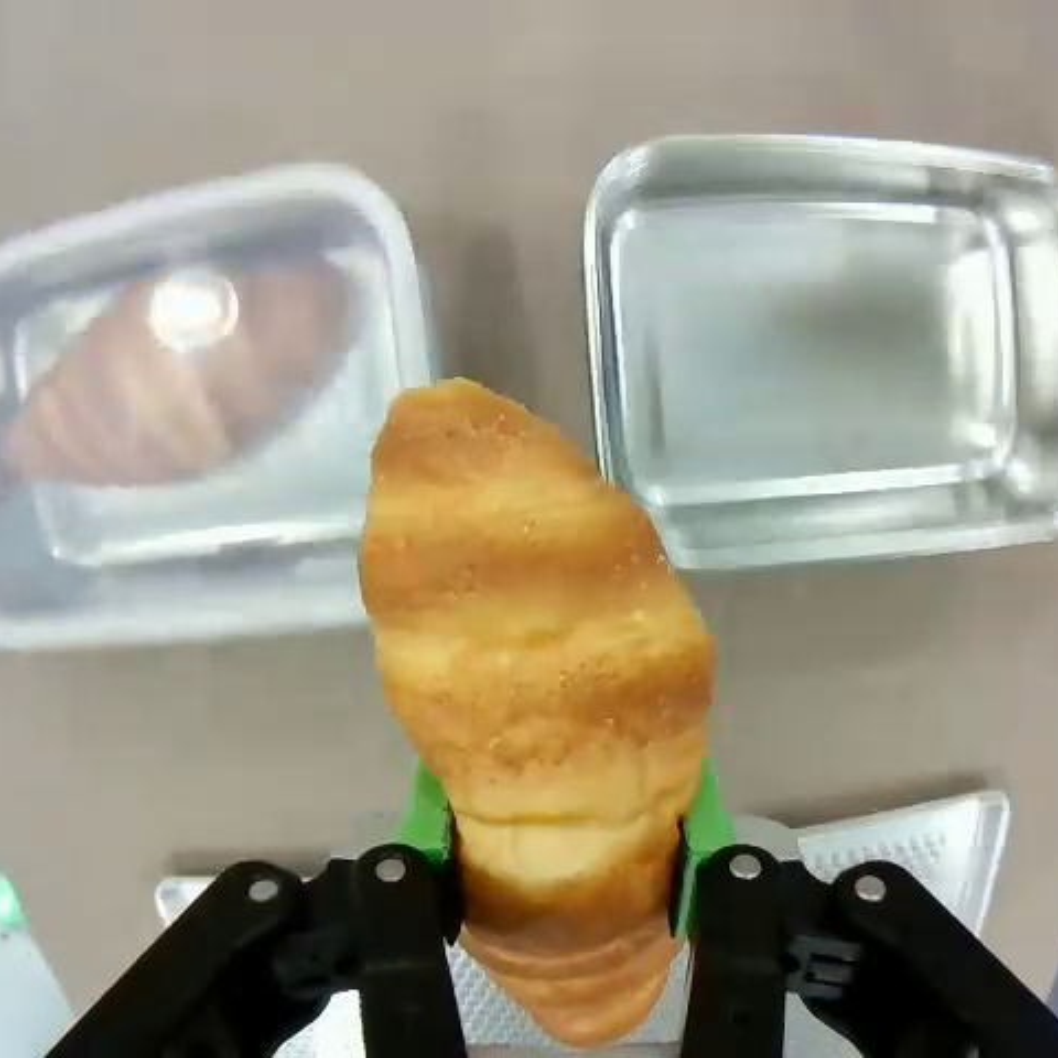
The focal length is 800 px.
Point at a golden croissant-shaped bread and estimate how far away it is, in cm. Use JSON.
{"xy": [543, 644], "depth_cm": 10.7}
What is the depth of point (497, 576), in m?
0.108
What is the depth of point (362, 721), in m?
0.313
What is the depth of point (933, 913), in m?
0.092
